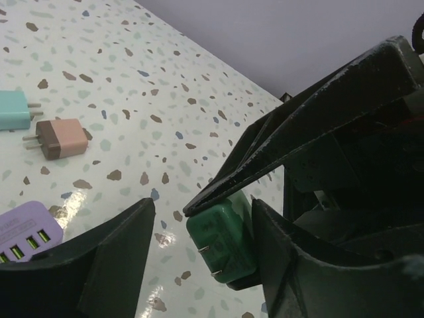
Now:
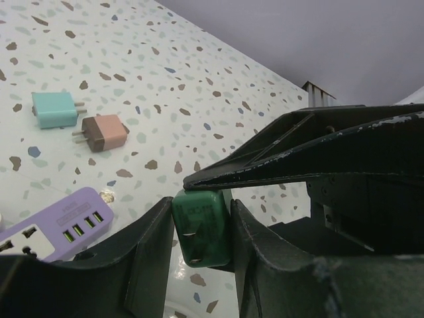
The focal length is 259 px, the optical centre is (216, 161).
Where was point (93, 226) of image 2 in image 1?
[37, 246]
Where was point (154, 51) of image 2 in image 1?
[127, 52]
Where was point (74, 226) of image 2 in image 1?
[12, 248]
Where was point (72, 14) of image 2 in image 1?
[36, 5]
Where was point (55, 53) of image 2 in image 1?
[11, 47]
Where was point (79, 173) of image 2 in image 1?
[28, 183]
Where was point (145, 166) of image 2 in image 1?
[107, 177]
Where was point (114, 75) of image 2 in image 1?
[80, 76]
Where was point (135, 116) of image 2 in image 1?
[100, 121]
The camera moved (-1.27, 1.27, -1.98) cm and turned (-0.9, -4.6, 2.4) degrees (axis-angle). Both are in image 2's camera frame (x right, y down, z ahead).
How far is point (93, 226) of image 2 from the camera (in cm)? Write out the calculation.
In image 1: (37, 246)
Lens distortion: small
Corrected for the turn = (37, 246) rotated by (0.9, 4.6, -2.4) degrees = (70, 244)
Parallax in x = 70 - 93 = -23 px
Pixels from centre = 70 - 216 = -146 px
Depth = (focal length * move right - pixels from centre * move ahead) / parallax = (259 * (-1.27) - (-146) * (-1.98)) / (-23) = (-328.93 - 289.08) / (-23) = -618.01 / (-23) = 26.9 cm
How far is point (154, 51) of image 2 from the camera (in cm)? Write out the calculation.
In image 1: (127, 52)
Lens distortion: small
Corrected for the turn = (127, 52) rotated by (0.9, 4.6, -2.4) degrees = (145, 53)
Parallax in x = 145 - 154 = -9 px, too small to triangulate
Estimated depth ≈ 49.8 cm
